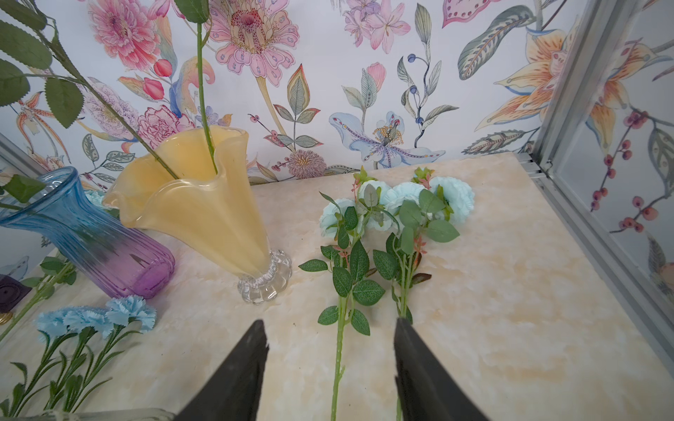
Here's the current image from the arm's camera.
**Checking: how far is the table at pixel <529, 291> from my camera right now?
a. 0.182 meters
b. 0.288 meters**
b

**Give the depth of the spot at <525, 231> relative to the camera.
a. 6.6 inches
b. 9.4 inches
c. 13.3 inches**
c

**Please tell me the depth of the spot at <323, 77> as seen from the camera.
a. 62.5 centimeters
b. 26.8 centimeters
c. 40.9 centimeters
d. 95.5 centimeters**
c

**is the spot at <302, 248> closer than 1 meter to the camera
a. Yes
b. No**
a

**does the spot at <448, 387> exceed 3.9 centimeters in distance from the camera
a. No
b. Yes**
b

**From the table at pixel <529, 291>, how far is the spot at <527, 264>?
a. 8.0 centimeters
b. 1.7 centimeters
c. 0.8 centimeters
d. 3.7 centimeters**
d

